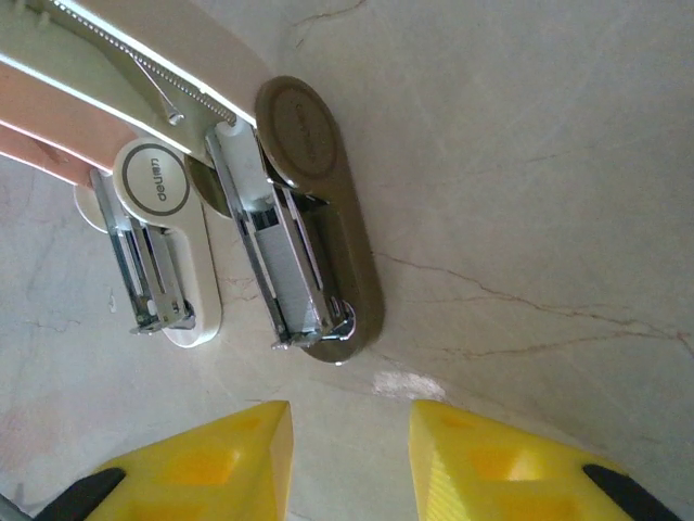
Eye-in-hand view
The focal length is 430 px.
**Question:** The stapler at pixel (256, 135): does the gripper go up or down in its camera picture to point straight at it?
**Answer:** up

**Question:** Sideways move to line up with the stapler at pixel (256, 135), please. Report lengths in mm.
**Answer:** 19 millimetres to the left

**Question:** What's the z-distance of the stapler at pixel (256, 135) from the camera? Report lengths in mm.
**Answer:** 87 millimetres

